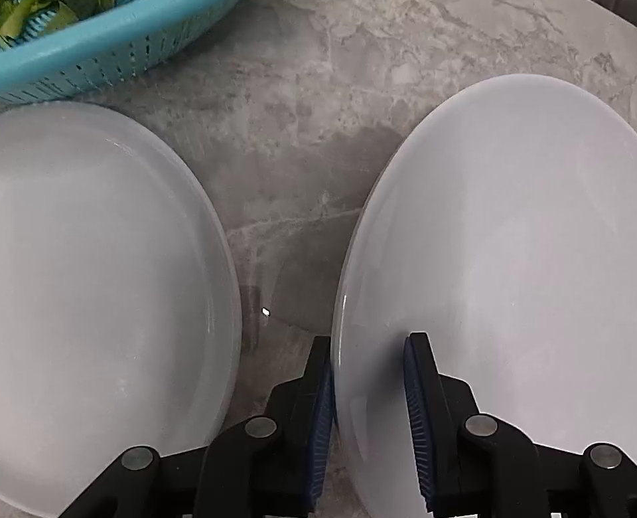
Question: the depth at the surface at [334, 385] in m? Return JSON.
Answer: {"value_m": 0.111}

Question: Compute the depth of the surface at [443, 52] in camera coordinates. In m, please. Return JSON.
Answer: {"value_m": 0.197}

Question: Check if the surface at [53, 457] is closer to camera than the surface at [591, 219]. Return JSON.
Answer: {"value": true}

Question: What is the depth value of the surface at [401, 487] in m? Return JSON.
Answer: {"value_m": 0.113}

